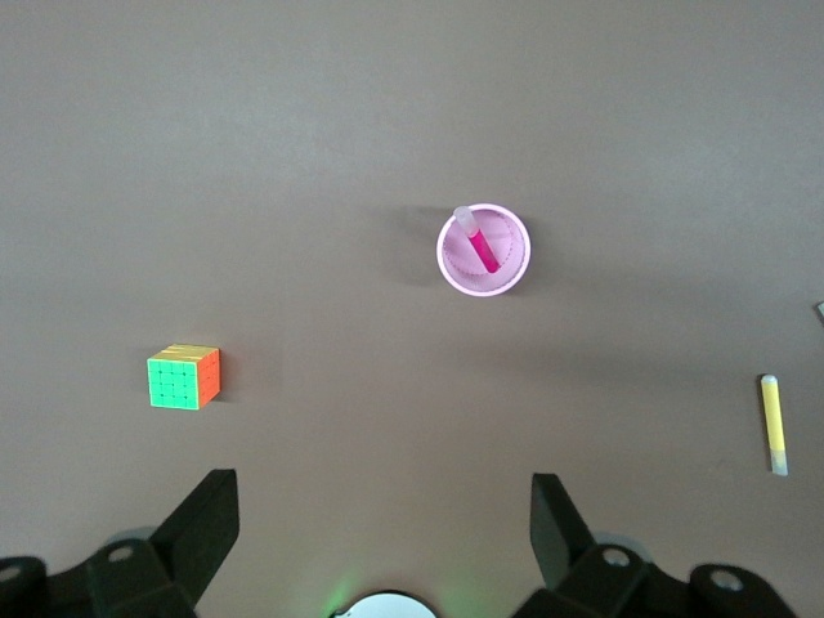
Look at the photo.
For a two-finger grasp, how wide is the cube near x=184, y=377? ~8 cm
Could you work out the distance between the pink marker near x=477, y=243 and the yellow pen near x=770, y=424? ~43 cm
